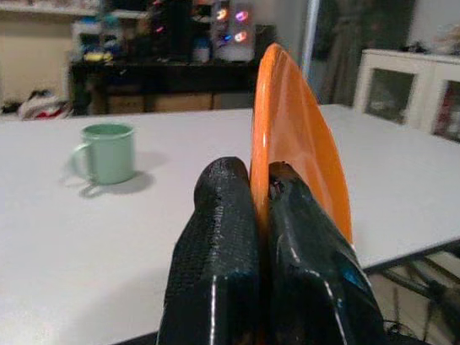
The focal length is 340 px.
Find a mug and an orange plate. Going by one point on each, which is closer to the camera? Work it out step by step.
Mug: at (107, 147), depth ≈ 50.0 cm
Orange plate: at (291, 132), depth ≈ 18.5 cm
Comparison: 18.5 < 50.0
Closer to the camera: orange plate
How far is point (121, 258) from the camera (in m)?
0.376
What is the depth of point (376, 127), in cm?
94.0
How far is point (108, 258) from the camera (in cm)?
37.6
